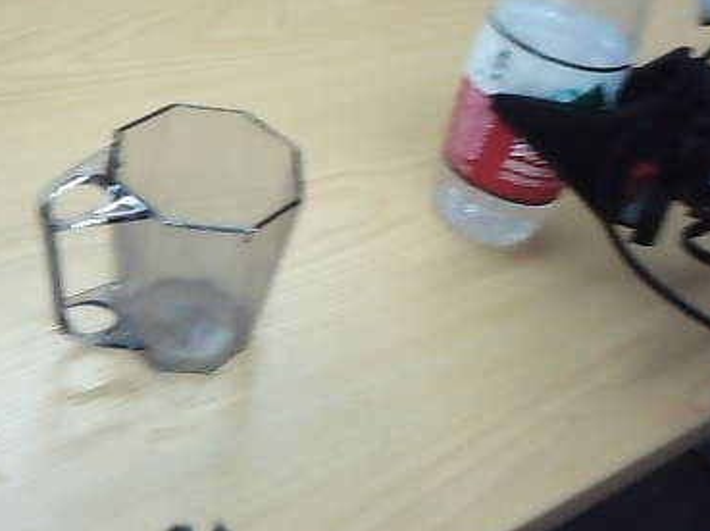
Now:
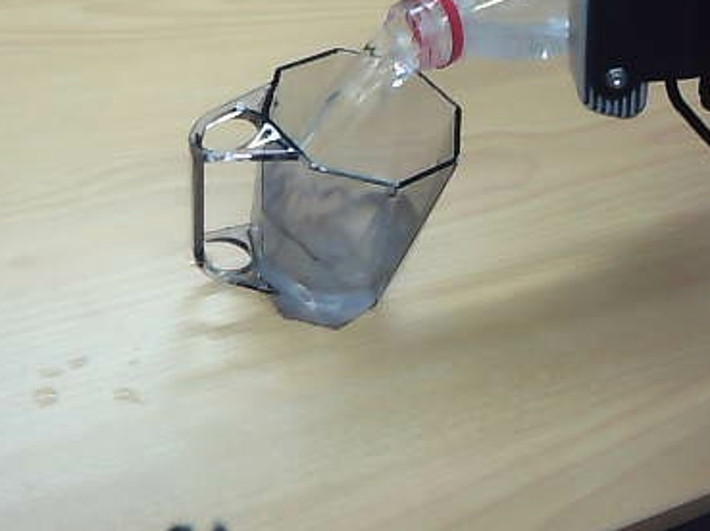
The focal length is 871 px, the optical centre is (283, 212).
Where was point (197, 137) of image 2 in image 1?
[42, 207]
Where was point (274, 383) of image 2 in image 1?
[142, 443]
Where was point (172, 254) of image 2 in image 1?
[29, 323]
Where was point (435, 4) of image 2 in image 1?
moved
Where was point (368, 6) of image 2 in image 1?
[213, 59]
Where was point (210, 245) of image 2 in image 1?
[71, 309]
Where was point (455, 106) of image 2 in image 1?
[293, 149]
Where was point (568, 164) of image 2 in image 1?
[414, 198]
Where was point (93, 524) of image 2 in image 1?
out of view
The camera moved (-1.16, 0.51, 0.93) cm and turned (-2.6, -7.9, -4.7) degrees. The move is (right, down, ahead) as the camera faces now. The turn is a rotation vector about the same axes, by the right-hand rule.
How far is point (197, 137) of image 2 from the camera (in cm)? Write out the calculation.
Same point in image 1: (42, 207)
Lens distortion: small
With the camera's turn undone = (42, 207) rotated by (2.6, 7.9, 4.7) degrees = (170, 154)
Shift in x = 170 − 197 = -27 px
Pixels from centre = 170 − 283 = -113 px
Depth = (focal length × move right − pixels from centre × move ahead) ÷ shift = (871 × (-1.16) − (-113) × 0.93) ÷ (-27) = (-1010.36 − (-105.09)) ÷ (-27) = -905.27 ÷ (-27) = 33.5 cm
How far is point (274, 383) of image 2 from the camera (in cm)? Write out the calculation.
Same point in image 1: (142, 443)
Lens distortion: small
With the camera's turn undone = (142, 443) rotated by (2.6, 7.9, 4.7) degrees = (248, 391)
Shift in x = 248 − 274 = -26 px
Pixels from centre = 248 − 283 = -35 px
Depth = (focal length × move right − pixels from centre × move ahead) ÷ shift = (871 × (-1.16) − (-35) × 0.93) ÷ (-26) = (-1010.36 − (-32.55)) ÷ (-26) = -977.81 ÷ (-26) = 37.6 cm
